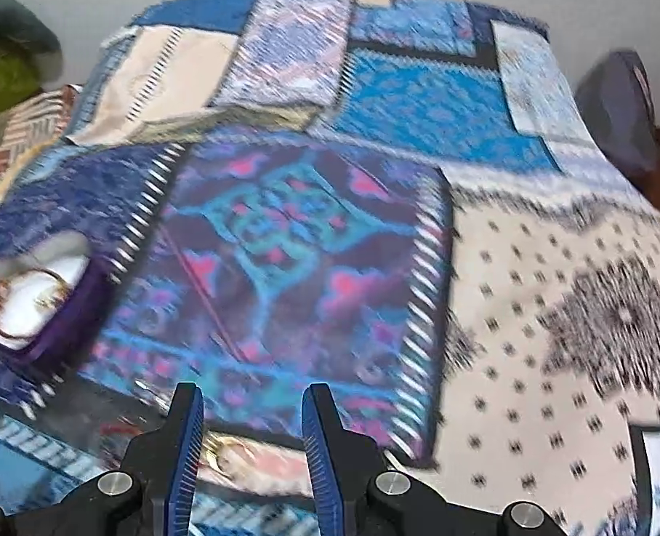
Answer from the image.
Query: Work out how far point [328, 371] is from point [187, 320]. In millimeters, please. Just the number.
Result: 89
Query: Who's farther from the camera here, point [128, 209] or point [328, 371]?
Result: point [128, 209]
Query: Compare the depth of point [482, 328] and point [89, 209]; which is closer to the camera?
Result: point [482, 328]
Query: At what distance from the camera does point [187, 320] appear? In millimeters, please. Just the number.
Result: 254
